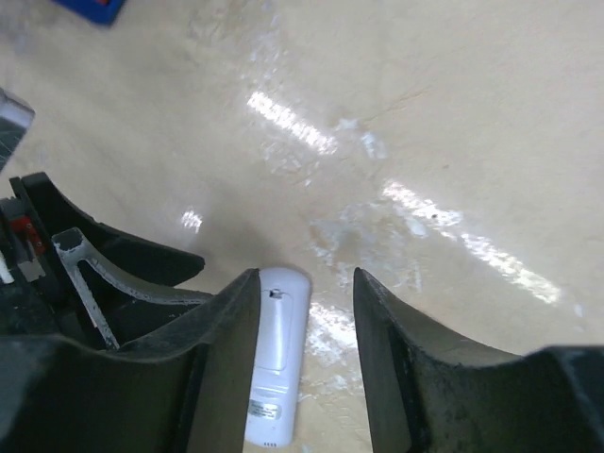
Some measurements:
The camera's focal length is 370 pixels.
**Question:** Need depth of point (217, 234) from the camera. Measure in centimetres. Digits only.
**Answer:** 31.5

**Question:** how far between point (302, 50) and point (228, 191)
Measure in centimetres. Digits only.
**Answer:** 12.9

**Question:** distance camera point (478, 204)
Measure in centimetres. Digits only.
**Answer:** 27.6

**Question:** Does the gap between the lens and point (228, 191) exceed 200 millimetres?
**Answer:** Yes

